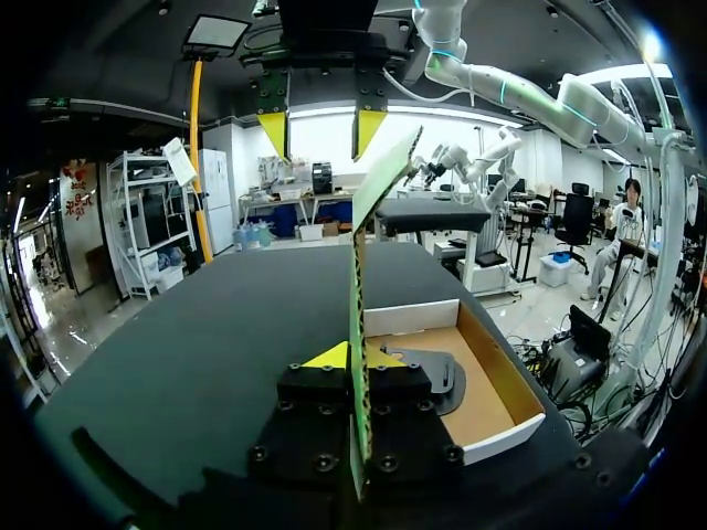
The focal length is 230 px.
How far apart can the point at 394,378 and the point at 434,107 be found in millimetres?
5324

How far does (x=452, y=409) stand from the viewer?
0.161m

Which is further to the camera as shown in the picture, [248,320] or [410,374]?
[248,320]

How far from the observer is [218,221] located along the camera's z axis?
3.641m

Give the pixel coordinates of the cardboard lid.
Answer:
[381,188]

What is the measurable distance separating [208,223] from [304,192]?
192.1 cm

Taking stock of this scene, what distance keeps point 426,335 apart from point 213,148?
523.1 cm

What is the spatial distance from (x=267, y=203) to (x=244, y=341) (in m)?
4.395

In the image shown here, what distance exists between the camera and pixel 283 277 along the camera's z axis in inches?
19.42

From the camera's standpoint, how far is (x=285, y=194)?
4288 mm

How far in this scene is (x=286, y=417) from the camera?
6.3 cm

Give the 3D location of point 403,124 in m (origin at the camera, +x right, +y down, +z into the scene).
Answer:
(1.007, -2.811, 4.206)

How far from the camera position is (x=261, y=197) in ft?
13.885

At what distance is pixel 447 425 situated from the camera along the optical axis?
0.147 metres

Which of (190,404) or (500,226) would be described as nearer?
(190,404)

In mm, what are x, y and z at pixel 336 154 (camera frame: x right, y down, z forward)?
(-385, -2141, 4402)

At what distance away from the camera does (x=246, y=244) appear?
3497 millimetres

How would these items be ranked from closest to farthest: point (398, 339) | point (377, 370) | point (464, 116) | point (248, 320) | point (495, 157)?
point (377, 370) < point (398, 339) < point (248, 320) < point (495, 157) < point (464, 116)
